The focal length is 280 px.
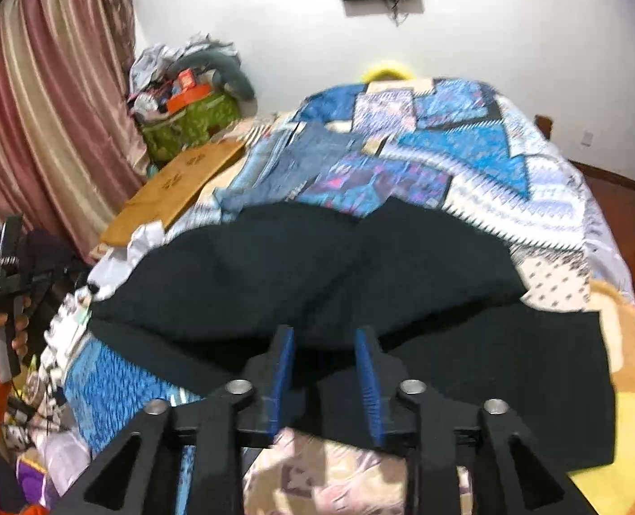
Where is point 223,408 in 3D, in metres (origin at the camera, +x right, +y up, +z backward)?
(-0.027, -0.042, -0.066)

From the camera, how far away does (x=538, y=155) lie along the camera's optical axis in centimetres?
37.6

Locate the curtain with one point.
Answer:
(38, 104)

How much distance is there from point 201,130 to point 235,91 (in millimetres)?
363

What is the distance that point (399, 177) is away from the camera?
37.3 cm

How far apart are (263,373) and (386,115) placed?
740 mm

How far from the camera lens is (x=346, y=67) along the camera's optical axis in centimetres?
130.0

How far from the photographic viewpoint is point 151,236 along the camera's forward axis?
57.3 cm

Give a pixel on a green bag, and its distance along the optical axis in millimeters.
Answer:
[186,127], 1383 millimeters

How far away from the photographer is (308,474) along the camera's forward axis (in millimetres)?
113

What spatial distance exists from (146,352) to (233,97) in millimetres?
1838

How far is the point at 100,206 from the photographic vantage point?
1264mm

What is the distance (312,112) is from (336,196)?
0.508 metres

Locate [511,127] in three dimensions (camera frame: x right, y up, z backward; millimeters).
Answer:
(421, 290, -448)

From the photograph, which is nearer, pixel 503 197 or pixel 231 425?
pixel 231 425

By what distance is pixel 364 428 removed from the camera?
132 millimetres

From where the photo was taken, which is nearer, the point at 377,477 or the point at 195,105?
the point at 377,477

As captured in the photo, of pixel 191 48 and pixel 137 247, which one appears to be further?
pixel 191 48

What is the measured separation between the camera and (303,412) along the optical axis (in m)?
0.144
